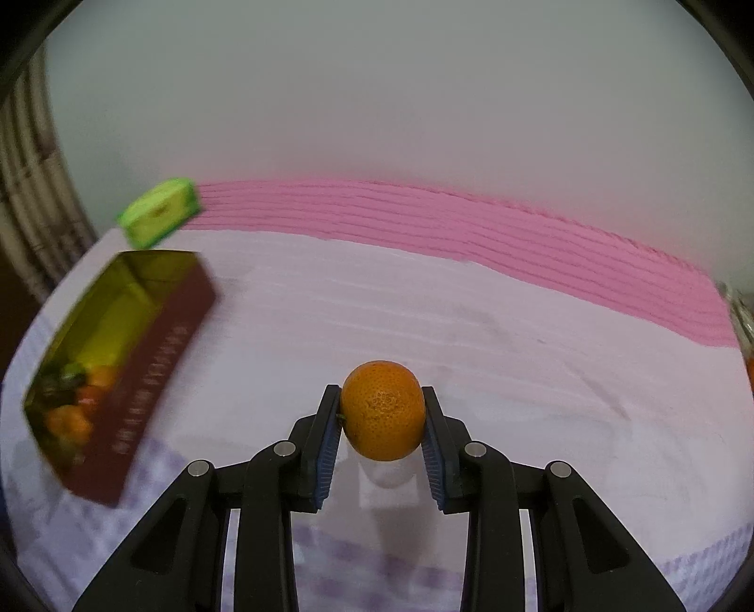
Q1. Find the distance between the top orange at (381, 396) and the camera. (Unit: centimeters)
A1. ~9.3 centimeters

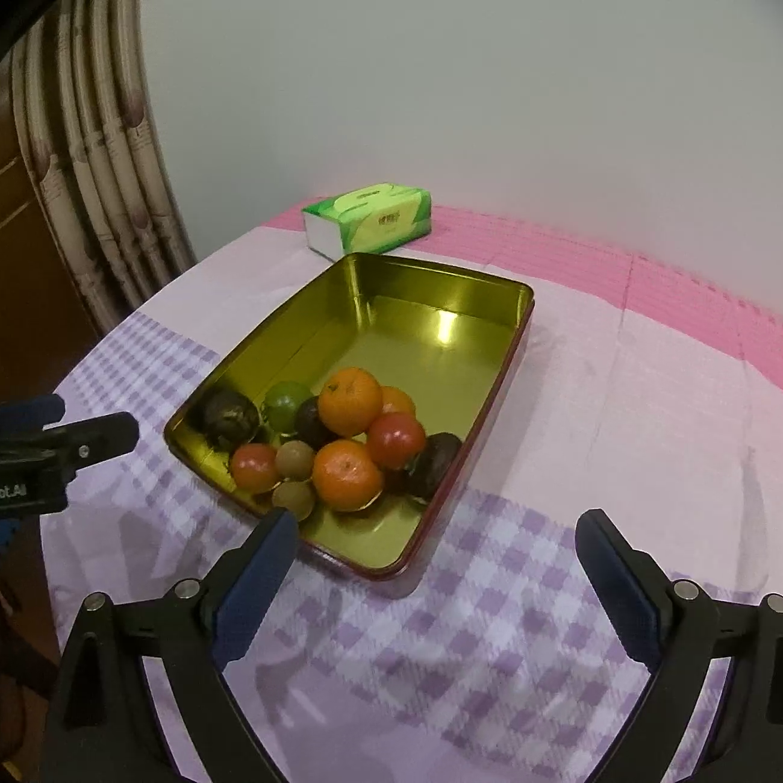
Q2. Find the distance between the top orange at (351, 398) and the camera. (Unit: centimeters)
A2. ~19.3 centimeters

